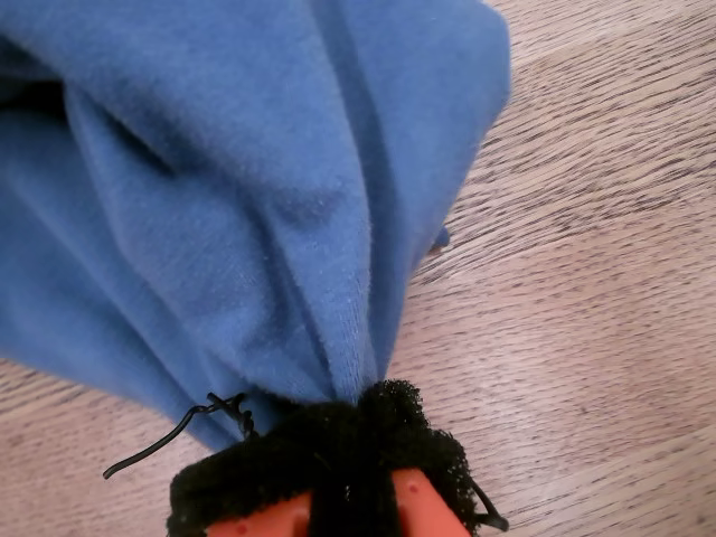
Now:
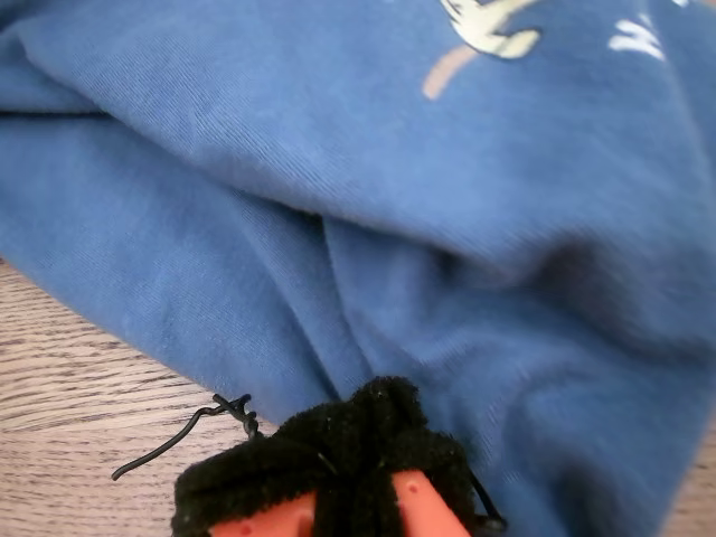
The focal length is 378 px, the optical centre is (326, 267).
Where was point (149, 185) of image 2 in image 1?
out of view
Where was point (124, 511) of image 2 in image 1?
[57, 487]
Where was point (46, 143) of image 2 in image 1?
out of view
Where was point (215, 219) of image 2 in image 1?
[56, 236]
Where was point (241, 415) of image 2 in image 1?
on the gripper
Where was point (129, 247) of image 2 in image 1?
out of view
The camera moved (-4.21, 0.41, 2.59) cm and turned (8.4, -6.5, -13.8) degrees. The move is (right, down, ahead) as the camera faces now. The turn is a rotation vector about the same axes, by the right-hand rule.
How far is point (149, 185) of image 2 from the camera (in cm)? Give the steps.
Same point in image 1: out of view, so can't triangulate
Depth ≈ 12.9 cm
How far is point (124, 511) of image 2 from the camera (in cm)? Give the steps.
Same point in image 1: (57, 487)
Lens distortion: small
Without the rotation = (57, 487) rotated by (-8.4, 6.5, 13.8) degrees = (48, 477)
Parallax in x = 48 - 124 = -76 px
Pixels from centre = 48 - 326 = -278 px
Depth = (focal length · move right - pixels from centre · move ahead) / parallax = (378 · (-4.21) - (-278) · 2.59) / (-76) = (-1591.38 - (-720.02)) / (-76) = -871.36 / (-76) = 11.5 cm
